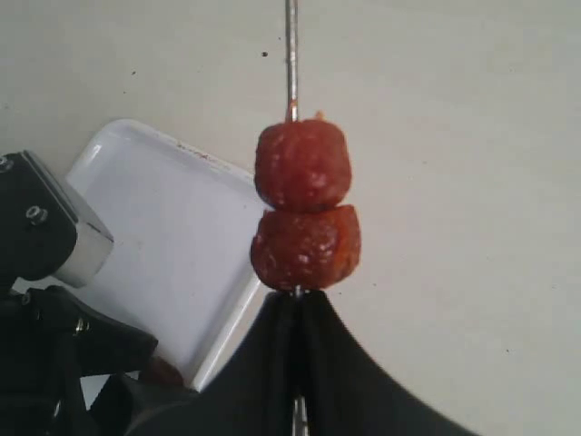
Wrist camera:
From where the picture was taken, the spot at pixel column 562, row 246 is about twenty-three centimetres away.
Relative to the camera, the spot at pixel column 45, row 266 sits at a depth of seventeen centimetres.
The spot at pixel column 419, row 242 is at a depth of twenty-six centimetres.
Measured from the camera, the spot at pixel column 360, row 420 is six centimetres away.
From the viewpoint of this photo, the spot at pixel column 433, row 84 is twenty-nine centimetres away.
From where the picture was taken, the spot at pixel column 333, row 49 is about thirty-three centimetres away.
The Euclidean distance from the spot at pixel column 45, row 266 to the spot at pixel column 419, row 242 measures nineteen centimetres.
